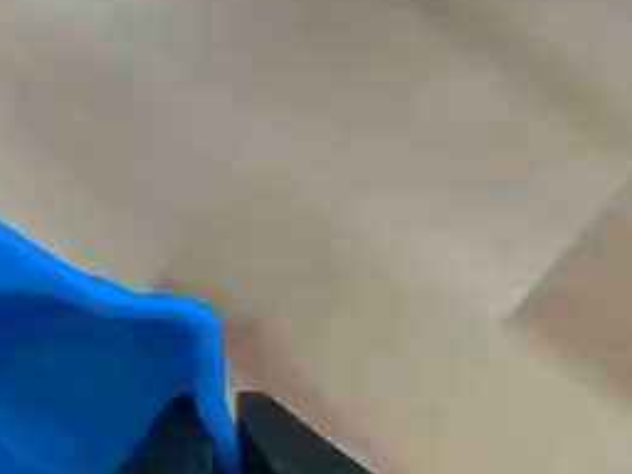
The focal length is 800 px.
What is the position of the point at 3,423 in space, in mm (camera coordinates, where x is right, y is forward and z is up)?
(-44, 107, -27)

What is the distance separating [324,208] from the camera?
0.165 metres

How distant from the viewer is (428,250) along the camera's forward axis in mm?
168

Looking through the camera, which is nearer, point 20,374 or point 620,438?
point 20,374

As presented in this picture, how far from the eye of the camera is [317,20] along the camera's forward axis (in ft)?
0.516

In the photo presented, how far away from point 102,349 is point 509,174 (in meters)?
0.092

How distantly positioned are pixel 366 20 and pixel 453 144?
1.13 inches

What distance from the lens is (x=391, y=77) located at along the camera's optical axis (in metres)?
0.160

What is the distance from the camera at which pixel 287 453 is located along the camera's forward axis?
0.278 feet

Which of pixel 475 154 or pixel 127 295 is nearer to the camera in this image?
pixel 127 295

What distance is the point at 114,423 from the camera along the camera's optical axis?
10.6cm

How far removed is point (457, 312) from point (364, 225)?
26 mm

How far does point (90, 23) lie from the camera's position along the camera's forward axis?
156mm

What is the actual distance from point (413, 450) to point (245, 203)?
0.065 metres

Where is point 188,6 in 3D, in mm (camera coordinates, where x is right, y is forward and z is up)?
(-25, 156, 44)

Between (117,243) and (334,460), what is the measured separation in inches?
3.77

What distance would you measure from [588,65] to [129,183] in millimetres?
89

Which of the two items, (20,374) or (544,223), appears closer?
(20,374)

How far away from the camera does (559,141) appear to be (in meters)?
0.163

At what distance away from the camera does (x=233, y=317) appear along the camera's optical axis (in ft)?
0.559

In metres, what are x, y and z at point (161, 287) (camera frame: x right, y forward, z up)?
(-0.033, 0.169, -0.011)
